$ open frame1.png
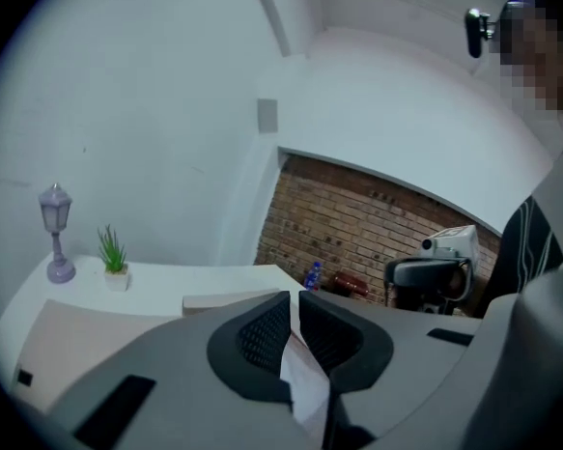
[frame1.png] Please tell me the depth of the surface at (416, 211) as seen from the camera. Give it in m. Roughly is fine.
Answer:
0.77
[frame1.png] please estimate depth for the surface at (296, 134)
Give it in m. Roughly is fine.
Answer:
0.86
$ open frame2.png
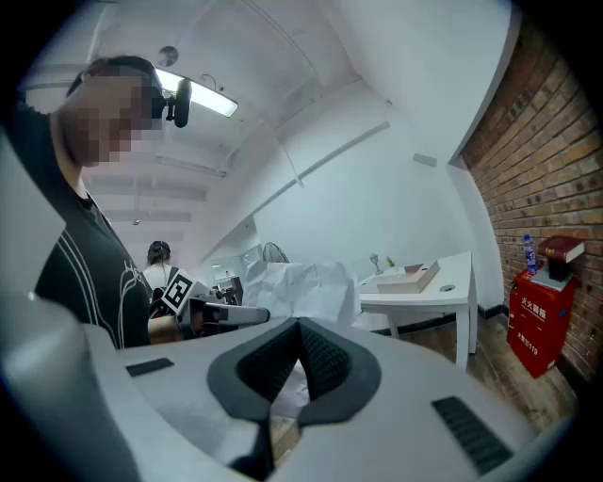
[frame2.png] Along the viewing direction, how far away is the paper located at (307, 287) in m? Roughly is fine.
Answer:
0.22
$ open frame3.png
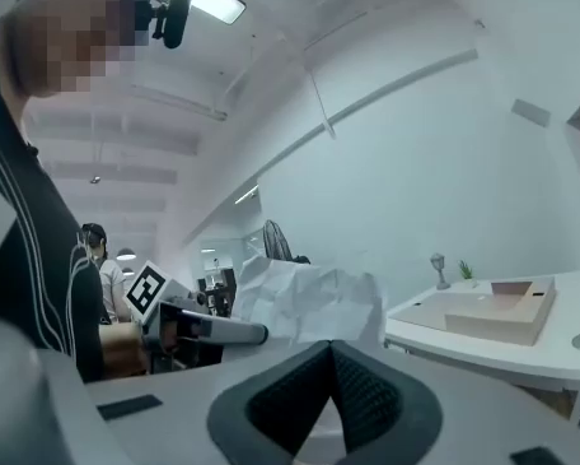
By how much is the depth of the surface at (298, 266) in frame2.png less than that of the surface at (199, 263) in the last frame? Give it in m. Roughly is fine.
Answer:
4.17
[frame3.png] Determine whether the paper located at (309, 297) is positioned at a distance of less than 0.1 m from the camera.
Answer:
No
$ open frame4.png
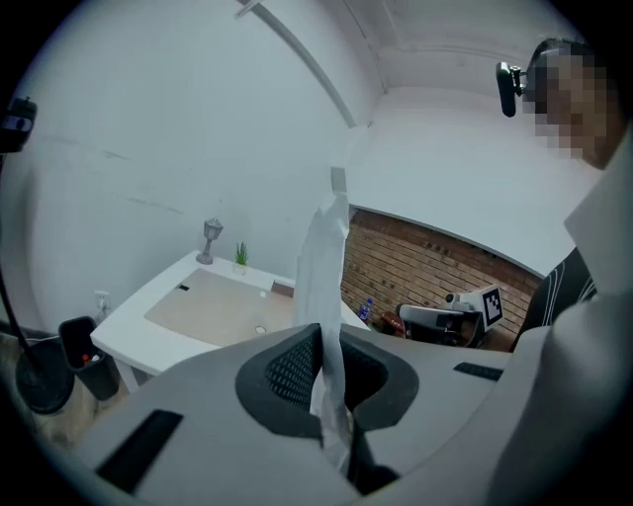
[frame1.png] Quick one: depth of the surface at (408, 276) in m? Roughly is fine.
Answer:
0.12
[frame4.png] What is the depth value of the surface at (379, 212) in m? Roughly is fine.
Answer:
1.11
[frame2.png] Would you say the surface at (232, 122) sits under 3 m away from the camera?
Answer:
Yes
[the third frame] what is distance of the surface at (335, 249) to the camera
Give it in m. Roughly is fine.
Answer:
1.42
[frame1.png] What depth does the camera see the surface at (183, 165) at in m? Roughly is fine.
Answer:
0.54
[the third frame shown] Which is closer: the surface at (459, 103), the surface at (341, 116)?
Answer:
surface at (459, 103)
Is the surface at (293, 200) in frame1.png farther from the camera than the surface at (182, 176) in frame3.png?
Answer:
No
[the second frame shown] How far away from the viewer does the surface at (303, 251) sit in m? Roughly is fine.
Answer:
1.76
